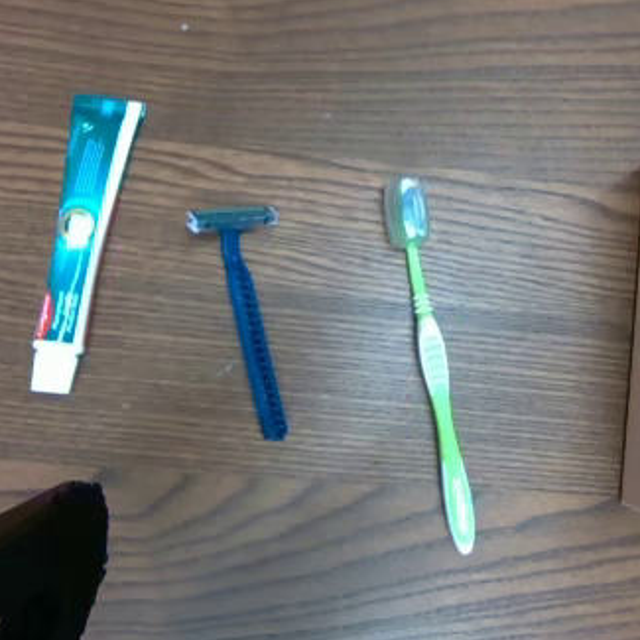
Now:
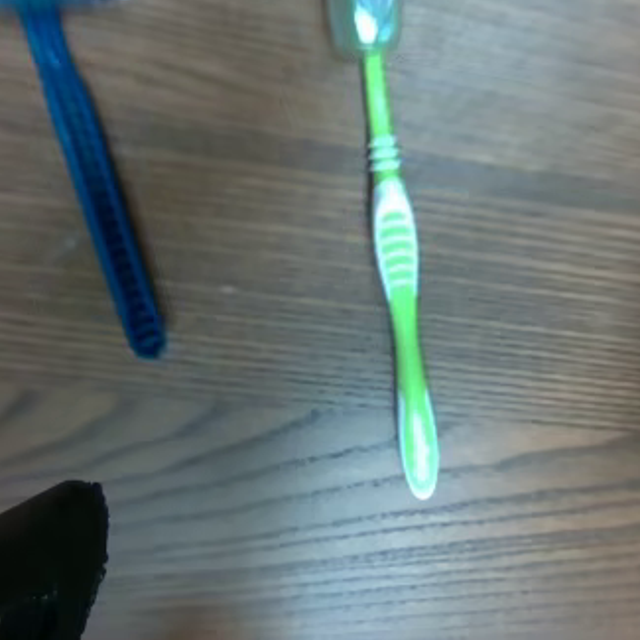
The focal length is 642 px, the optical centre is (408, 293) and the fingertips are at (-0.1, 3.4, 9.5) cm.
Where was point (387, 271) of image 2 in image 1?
[430, 378]
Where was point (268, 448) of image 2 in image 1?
[351, 516]
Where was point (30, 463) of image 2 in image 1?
[181, 533]
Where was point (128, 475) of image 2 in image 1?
[251, 542]
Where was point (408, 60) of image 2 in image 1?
[433, 249]
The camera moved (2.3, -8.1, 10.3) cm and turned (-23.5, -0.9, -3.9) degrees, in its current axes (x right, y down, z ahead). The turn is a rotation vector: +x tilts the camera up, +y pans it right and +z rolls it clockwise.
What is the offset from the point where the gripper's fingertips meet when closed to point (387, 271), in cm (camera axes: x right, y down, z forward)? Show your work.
In image 1: (430, 378)
Lens distortion: small
With the camera's turn undone = (430, 378) rotated by (23.5, 0.9, 3.9) degrees = (444, 111)
Parallax in y = 111 - 271 = -160 px
Pixels from centre = 111 - 293 = -182 px
Depth = (focal length * move down - pixels from centre * move ahead) / parallax = (642 * (-8.1) - (-182) * 10.3) / (-160) = (-5200.2 - (-1874.6)) / (-160) = -3325.6 / (-160) = 20.8 cm
Right of the camera = (x - centre x) * depth / focal length = (387 - 408) * 20.8 / 642 = -0.7 cm
Down from the camera = (y - centre y) * depth / focal length = (271 - 293) * 20.8 / 642 = -0.7 cm
From the fingertips = (right, down, depth) - fingertips = (-0.7, -0.7, 20.8) - (-0.1, 3.4, 9.5) = (-0.6, -4.1, 11.3) cm
Between the fingers? no
